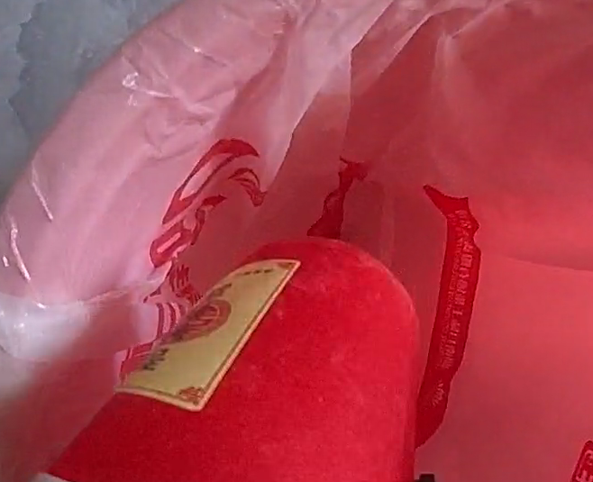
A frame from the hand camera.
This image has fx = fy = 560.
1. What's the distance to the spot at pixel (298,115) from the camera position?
around 155 mm
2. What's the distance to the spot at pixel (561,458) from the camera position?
around 235 mm
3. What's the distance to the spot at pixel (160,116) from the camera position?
around 109 mm
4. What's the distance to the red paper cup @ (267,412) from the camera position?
around 78 mm
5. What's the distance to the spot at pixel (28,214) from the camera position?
around 96 mm
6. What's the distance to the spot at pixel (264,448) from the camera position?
around 73 mm
